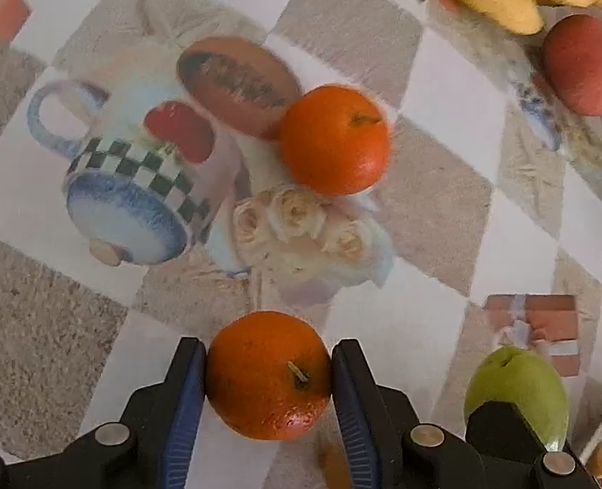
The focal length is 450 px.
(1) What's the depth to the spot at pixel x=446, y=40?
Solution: 8.7 inches
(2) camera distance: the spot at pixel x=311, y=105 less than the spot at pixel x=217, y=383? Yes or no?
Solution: No
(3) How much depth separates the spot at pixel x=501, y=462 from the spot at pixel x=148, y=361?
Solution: 2.2 inches
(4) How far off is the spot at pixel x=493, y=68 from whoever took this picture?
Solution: 9.3 inches
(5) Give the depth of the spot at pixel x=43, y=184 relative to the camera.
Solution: 5.0 inches
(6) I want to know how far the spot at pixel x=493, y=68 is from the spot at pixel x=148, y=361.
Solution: 9.5 inches
